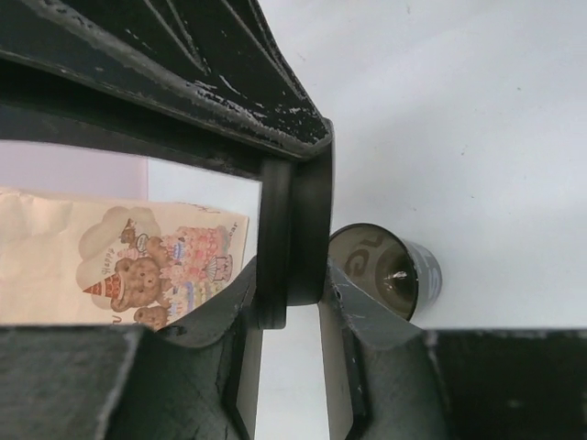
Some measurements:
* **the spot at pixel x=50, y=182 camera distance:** 58.2 centimetres.
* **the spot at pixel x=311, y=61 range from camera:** 43.4 centimetres.
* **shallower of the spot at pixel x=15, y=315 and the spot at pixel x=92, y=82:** The spot at pixel x=92, y=82.
